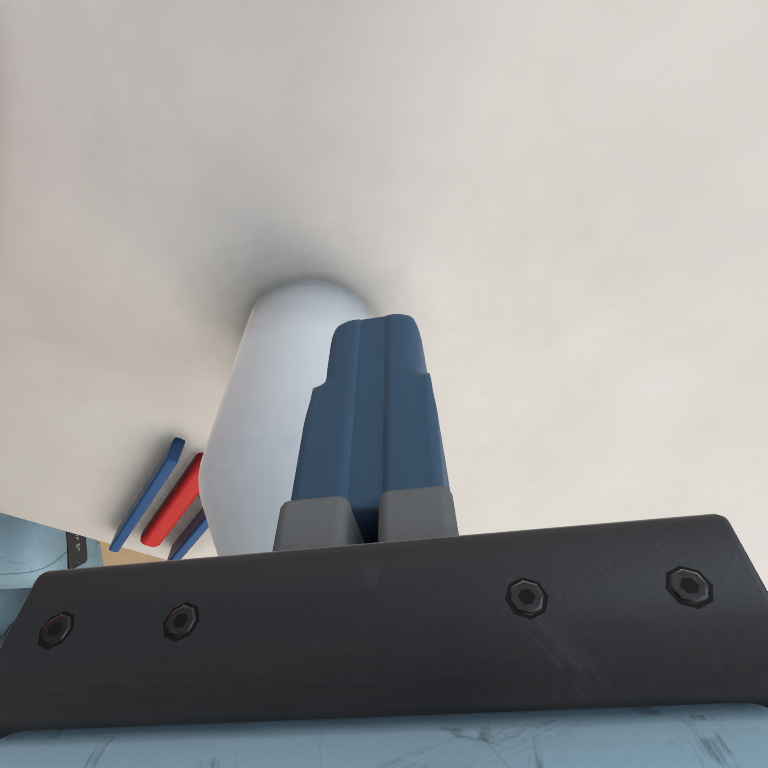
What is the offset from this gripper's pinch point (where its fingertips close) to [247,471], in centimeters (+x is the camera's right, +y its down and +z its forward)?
(-5.1, 3.4, 5.2)

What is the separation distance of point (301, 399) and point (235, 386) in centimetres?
3.6

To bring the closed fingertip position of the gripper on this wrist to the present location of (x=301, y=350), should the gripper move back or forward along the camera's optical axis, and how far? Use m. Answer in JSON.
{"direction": "forward", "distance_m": 0.091}

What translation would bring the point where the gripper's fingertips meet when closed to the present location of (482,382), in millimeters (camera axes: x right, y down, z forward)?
(61, 1, 184)

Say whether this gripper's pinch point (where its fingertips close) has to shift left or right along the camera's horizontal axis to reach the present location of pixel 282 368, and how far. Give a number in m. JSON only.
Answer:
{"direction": "left", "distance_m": 0.044}

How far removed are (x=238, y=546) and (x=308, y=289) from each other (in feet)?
0.44

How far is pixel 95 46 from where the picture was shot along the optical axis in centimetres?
19.4

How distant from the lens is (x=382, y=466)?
0.09 m

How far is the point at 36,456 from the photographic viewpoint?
0.37 m

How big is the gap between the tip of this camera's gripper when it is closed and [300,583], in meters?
0.07

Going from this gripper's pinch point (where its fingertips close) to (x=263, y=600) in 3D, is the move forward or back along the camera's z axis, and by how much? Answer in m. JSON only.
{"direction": "back", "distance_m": 0.067}

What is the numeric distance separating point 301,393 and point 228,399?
0.04 m

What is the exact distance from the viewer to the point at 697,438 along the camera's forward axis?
1.152ft

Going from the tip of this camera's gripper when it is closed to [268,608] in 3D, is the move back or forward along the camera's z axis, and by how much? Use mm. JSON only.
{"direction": "back", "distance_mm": 68}

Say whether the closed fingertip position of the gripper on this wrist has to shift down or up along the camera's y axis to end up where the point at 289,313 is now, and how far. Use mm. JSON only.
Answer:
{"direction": "up", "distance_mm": 32}

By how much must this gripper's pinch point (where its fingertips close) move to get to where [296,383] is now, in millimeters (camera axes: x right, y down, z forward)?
(-37, 2, 76)

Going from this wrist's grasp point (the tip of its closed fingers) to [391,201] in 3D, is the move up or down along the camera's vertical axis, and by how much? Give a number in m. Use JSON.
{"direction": "up", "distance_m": 0.083}

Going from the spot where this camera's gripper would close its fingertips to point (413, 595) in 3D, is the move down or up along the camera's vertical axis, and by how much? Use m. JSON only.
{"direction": "down", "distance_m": 0.028}

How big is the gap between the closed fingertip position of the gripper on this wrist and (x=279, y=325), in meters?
0.12

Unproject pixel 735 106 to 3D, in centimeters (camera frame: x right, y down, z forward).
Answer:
(14.5, -11.4, 20.8)
